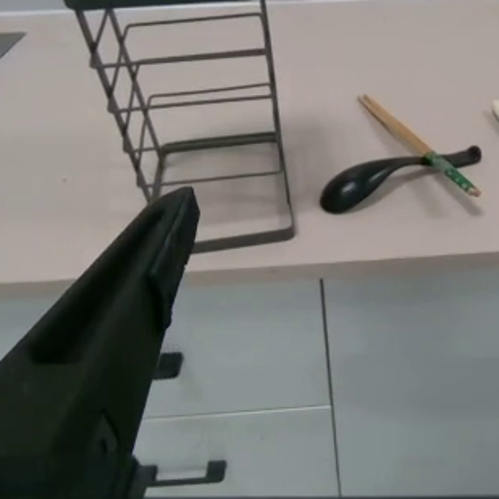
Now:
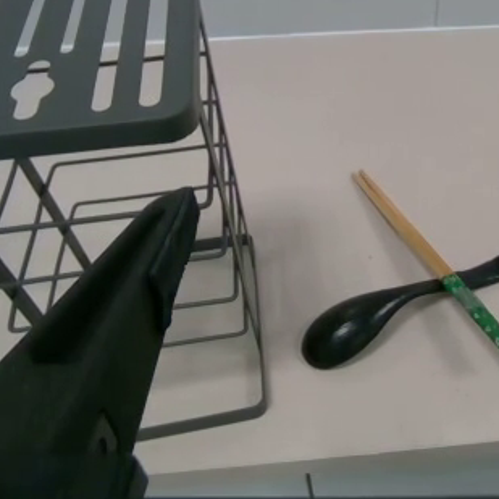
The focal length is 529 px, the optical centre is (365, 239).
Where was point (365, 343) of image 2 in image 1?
[366, 195]
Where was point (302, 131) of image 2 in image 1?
[316, 70]
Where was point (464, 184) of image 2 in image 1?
[447, 105]
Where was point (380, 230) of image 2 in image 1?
[379, 133]
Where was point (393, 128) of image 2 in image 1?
[390, 68]
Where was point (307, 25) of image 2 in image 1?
out of view
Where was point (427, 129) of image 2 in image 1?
[418, 69]
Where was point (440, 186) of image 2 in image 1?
[427, 106]
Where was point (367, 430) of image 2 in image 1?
[368, 247]
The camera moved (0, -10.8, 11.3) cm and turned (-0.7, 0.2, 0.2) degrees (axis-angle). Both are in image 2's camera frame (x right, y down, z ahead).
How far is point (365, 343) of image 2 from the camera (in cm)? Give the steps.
In image 1: (366, 195)
Lens distortion: small
Corrected for the turn = (366, 195) rotated by (0.7, -0.2, -0.2) degrees = (364, 188)
Disparity in y = 188 - 343 = -155 px
Pixels from centre = 188 - 239 = -51 px
Depth = (focal length * move down - pixels from centre * move ahead) / disparity = (529 * (-10.8) - (-51) * 11.3) / (-155) = (-5713.2 - (-576.3)) / (-155) = -5136.9 / (-155) = 33.1 cm
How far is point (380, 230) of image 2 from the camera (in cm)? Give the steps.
In image 1: (379, 133)
Lens distortion: small
Corrected for the turn = (379, 133) rotated by (0.7, -0.2, -0.2) degrees = (377, 126)
Disparity in y = 126 - 230 = -104 px
Pixels from centre = 126 - 239 = -113 px
Depth = (focal length * move down - pixels from centre * move ahead) / disparity = (529 * (-10.8) - (-113) * 11.3) / (-104) = (-5713.2 - (-1276.9)) / (-104) = -4436.3 / (-104) = 42.7 cm
